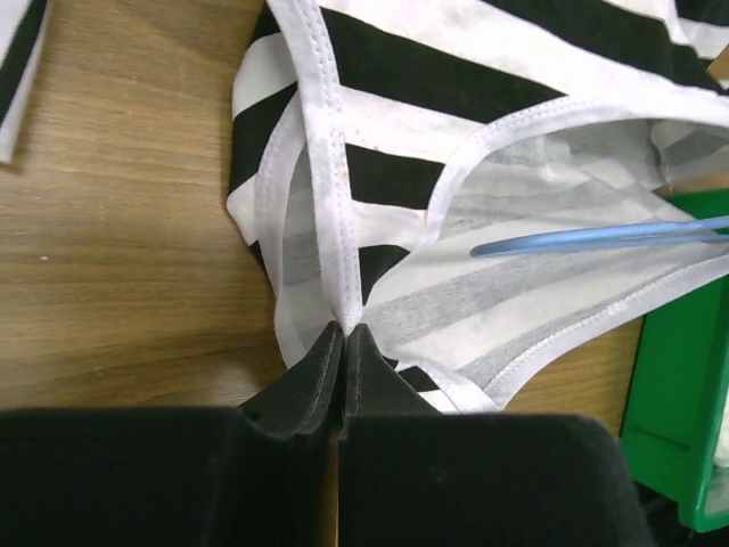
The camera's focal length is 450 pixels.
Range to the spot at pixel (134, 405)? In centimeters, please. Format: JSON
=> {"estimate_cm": 15.4}
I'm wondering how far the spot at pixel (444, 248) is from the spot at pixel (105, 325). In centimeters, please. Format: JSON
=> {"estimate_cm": 14.0}
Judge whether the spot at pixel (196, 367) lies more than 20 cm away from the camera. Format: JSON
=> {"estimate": false}
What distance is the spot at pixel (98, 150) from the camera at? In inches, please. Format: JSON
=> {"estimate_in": 5.6}
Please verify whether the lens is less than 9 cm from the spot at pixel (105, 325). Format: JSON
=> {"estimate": false}
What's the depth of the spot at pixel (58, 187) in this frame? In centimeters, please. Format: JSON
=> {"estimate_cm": 13.6}
